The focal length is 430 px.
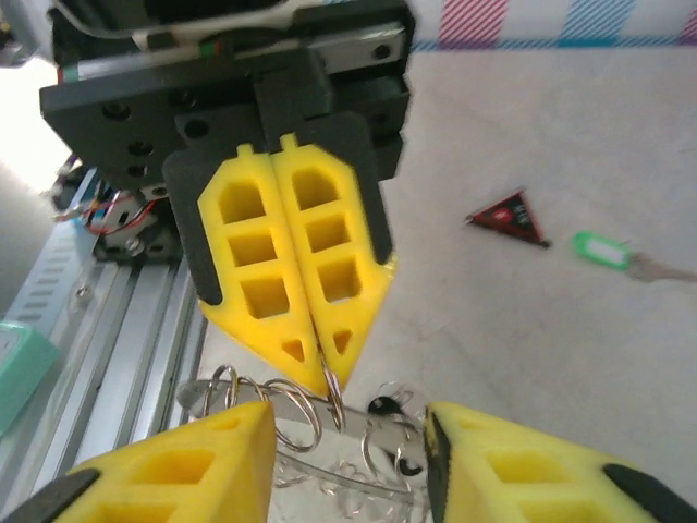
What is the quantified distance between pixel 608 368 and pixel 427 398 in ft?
0.406

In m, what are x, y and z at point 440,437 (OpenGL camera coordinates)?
(0.018, -0.033, -0.079)

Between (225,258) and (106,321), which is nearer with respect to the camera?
(225,258)

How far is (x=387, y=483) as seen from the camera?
0.788 feet

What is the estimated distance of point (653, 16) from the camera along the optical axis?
596mm

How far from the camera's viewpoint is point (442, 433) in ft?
0.254

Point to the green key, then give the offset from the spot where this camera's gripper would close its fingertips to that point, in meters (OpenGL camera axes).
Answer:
(601, 251), offset (0.202, 0.044, -0.242)

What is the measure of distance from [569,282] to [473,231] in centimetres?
8.3

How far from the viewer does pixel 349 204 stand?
0.349ft

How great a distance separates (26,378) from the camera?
10.34 inches

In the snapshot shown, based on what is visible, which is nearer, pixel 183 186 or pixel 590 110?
pixel 183 186

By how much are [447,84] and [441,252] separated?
265 mm

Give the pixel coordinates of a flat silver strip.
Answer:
(288,406)

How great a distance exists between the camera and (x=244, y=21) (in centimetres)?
11.4

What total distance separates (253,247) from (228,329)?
0.068 ft

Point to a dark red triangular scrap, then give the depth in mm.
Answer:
[511, 216], 359 mm

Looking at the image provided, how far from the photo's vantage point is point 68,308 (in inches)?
12.37

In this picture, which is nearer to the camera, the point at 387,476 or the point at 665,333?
the point at 387,476

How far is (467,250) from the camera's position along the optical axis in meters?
0.347

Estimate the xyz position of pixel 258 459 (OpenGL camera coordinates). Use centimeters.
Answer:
(-1.6, -3.6, -7.9)
